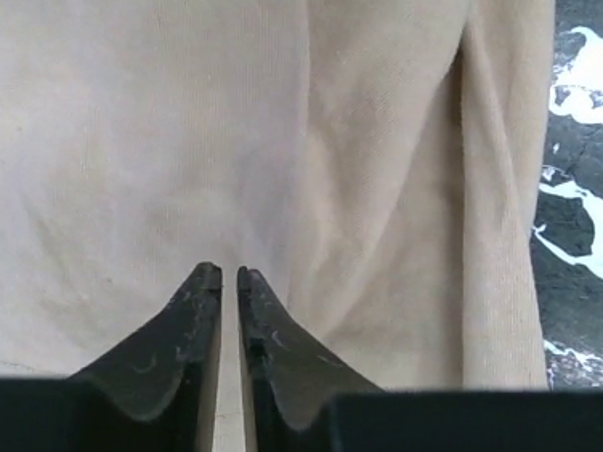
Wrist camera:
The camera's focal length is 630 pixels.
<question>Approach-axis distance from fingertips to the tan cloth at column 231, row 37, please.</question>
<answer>about 2.4 in</answer>
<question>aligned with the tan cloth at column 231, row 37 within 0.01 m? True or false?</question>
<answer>false</answer>
